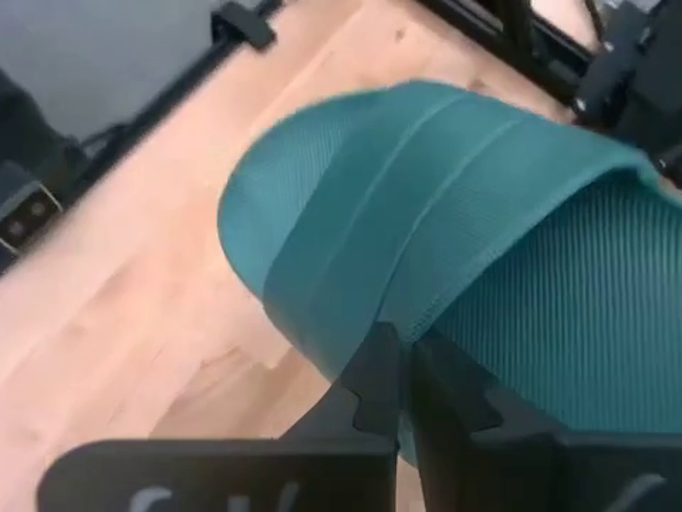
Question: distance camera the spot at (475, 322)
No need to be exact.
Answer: Estimated at 0.13 meters.

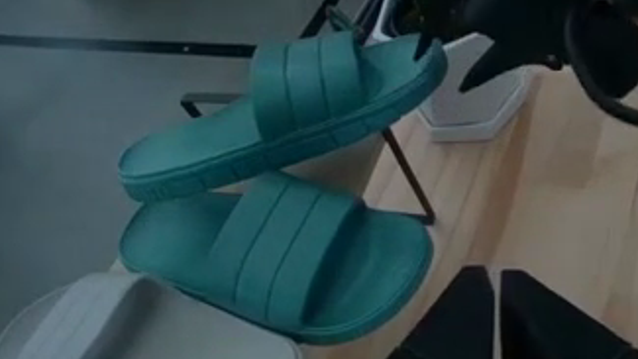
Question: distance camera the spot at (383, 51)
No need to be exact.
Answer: Estimated at 0.43 meters.

